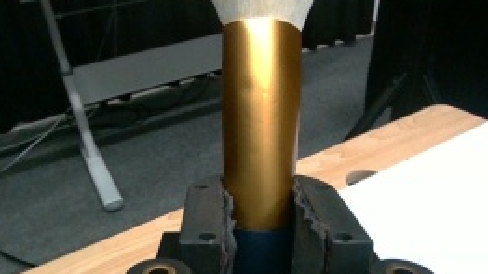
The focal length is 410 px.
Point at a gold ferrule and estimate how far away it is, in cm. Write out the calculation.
Location: (261, 40)
Edges: (261, 19), (261, 228)
Apparent size = 228 - 19 = 209 px
Real size ≈ 4.5 cm
Depth = focal length * real size / apparent size = 410 * 4.5 / 209 = 8.8 cm
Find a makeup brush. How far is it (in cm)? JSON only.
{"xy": [261, 0], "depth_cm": 8.3}
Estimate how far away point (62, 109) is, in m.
2.108
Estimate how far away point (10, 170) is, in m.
1.748
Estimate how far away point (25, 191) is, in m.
1.625
